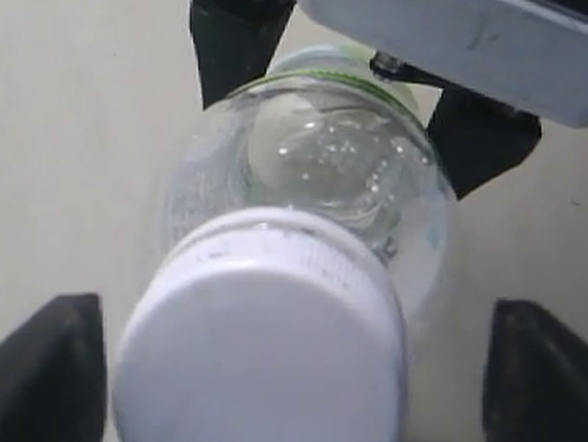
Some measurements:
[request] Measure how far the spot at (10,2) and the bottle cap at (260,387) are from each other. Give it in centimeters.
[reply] Roughly 33.5 centimeters.
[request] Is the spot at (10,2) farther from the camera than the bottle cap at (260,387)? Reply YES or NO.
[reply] YES.
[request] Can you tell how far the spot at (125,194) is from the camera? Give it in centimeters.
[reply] 37.5 centimeters.
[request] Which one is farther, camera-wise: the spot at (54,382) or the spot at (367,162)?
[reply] The farther one is the spot at (367,162).
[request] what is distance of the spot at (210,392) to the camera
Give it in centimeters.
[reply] The camera is 10.7 centimeters from the spot at (210,392).
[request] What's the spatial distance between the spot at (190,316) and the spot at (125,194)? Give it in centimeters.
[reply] 27.9 centimeters
